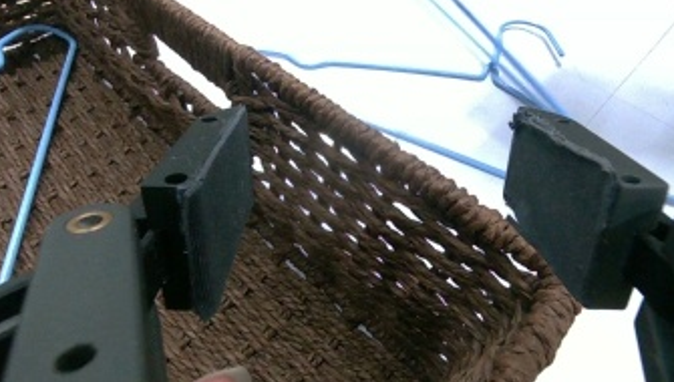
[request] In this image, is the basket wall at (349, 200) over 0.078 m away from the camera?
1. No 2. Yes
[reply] 2
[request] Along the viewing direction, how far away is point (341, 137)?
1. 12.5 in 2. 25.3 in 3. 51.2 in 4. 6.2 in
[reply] 4
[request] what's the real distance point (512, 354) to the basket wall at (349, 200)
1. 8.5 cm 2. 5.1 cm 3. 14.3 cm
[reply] 1
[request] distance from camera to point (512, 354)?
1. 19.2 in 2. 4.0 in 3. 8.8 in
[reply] 2
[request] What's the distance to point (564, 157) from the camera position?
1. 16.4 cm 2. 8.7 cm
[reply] 2
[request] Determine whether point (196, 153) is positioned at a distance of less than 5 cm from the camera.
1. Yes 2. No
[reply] 2
